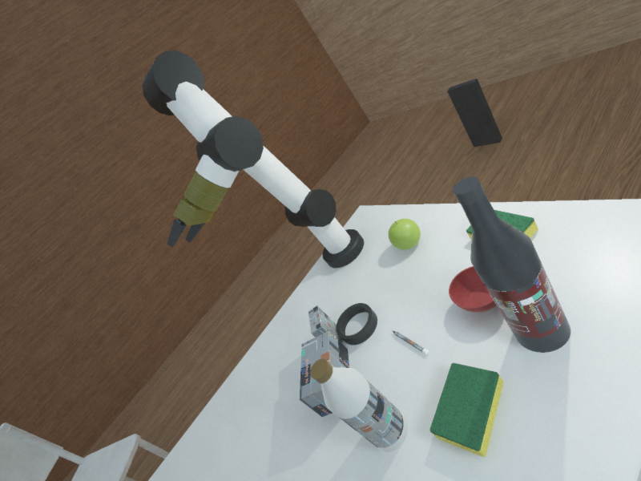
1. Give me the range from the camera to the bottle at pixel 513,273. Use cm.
About 42.8cm.
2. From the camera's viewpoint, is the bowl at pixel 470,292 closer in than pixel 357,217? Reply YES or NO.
YES
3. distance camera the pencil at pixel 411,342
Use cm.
That's 66.1cm.
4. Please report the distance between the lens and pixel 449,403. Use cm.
52.1cm.
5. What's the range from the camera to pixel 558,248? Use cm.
Depth: 62.2cm.
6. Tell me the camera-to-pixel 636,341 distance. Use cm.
About 45.9cm from the camera.
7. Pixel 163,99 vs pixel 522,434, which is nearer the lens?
Pixel 522,434 sits closer.
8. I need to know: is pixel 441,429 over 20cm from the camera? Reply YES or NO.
YES
